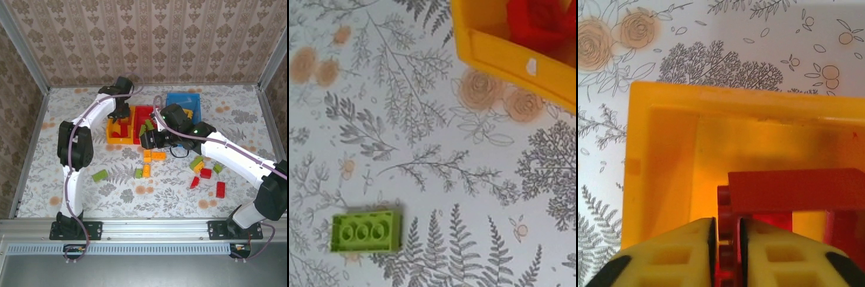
### Guess how far the surface at (379, 133) is from the lens. Roughly is fine. Say it as you would aloud.
Forty centimetres

### Guess how far the surface at (413, 55) is from the lens. Roughly is fine. Say it as you would aloud.
Forty centimetres

### Guess how far the surface at (320, 87) is from the lens. Roughly is fine. Say it as you would aloud.
Forty-six centimetres

### Guess how far the surface at (570, 247) is from the lens. Roughly is fine. Say it as you would aloud.
Twenty-eight centimetres

### Guess how far the surface at (366, 275) is from the lens. Roughly is fine. Say it as you would aloud.
Thirty-seven centimetres

### Guess how far the surface at (390, 147) is from the lens. Roughly is fine. Say it as you would aloud.
Thirty-nine centimetres

